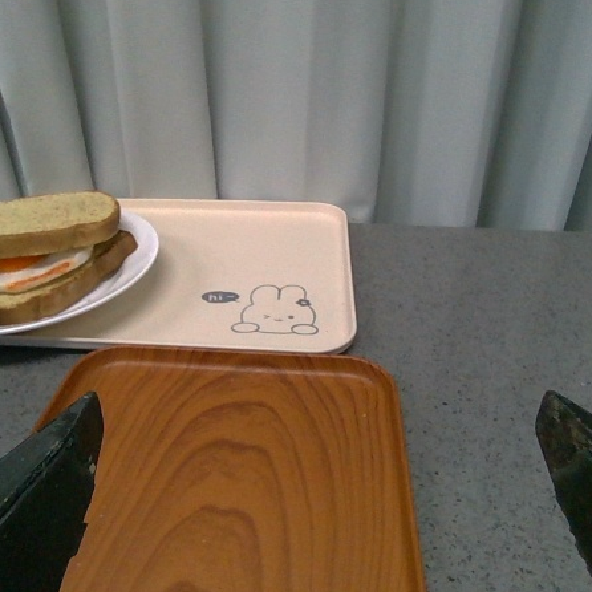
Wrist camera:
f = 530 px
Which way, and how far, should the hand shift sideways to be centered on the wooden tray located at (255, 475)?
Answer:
15 mm to the left
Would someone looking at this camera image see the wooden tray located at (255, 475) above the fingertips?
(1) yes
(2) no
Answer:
(2)
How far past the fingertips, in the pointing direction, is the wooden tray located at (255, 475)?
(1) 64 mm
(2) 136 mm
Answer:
(2)
